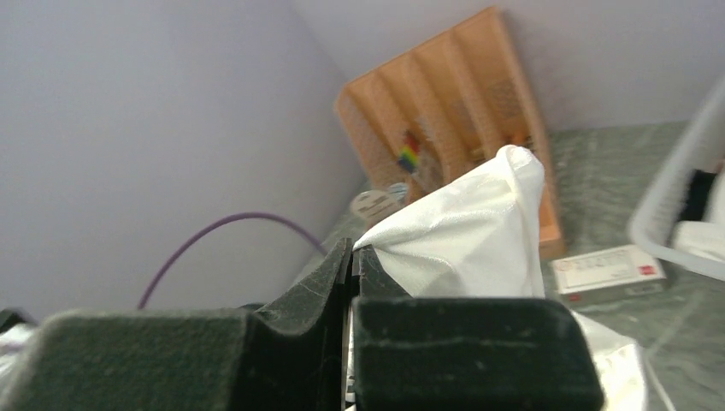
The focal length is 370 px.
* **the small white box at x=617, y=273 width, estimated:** 61 mm
